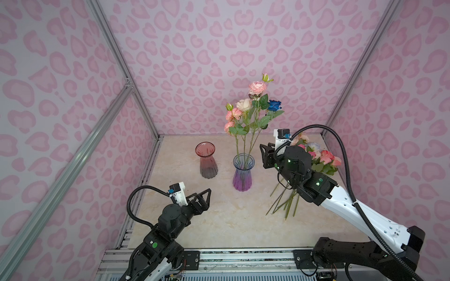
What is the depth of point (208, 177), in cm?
99.5
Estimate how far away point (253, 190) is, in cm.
96.2
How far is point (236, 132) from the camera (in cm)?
75.9
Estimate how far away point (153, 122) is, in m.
1.185
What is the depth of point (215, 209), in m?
0.895
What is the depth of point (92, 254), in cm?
71.1
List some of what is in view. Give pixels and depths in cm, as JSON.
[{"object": "purple blue glass vase", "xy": [244, 163], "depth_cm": 86.9}, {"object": "aluminium base rail", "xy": [106, 260], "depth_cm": 77.2}, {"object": "red glass vase", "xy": [208, 169], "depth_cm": 93.9}, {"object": "left diagonal aluminium frame bar", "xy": [112, 111], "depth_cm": 78.6}]
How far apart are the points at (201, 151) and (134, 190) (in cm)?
39.9
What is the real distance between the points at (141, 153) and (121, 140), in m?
0.204
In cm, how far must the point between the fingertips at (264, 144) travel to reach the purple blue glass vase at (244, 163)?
20.8
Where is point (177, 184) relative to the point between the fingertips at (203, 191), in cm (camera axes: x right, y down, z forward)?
-8.3, -4.8, -8.4
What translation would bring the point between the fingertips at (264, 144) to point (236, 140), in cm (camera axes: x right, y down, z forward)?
-10.6, -2.3, 10.1
